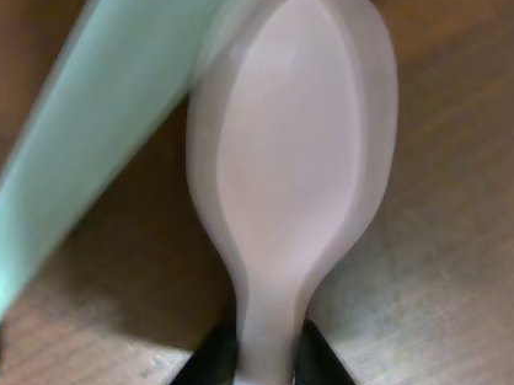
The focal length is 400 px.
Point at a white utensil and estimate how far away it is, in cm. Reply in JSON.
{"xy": [292, 139], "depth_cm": 7.9}
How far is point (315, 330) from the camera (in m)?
0.087
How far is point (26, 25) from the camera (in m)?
0.075
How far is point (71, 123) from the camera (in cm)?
8.0
